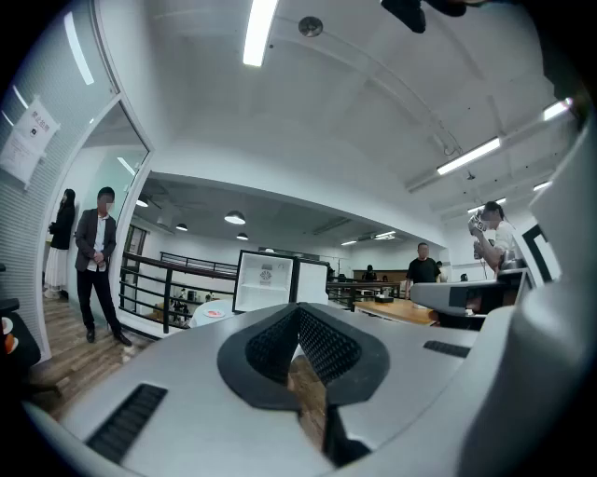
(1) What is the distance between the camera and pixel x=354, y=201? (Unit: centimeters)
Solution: 229.7
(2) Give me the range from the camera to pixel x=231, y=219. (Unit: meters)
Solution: 3.158
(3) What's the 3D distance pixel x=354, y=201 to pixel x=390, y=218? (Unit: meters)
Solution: 0.968
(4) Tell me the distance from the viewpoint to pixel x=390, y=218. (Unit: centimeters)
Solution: 255.5
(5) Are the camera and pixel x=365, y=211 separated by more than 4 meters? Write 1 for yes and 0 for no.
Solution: 0
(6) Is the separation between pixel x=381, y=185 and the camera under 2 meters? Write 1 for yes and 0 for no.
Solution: 0
